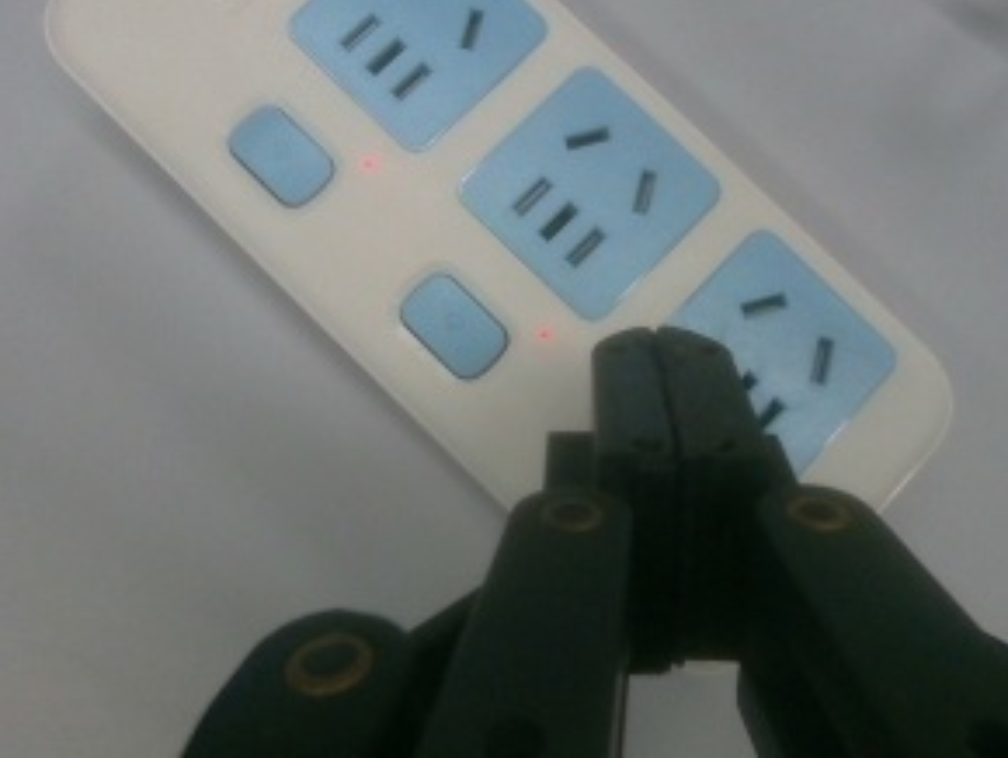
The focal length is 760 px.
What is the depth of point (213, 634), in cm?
14.7
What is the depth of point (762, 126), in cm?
16.7
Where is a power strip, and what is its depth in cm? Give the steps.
Position in the image: (443, 161)
Endpoints: (363, 360), (636, 73)
Size in pixels = √((636 − 363)² + (360 − 73)²) = 396 px
Actual size ≈ 6.9 cm
Depth = focal length × actual size ÷ size in pixels = 760 × 6.9 ÷ 396 = 13.2 cm
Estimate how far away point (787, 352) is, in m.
0.130
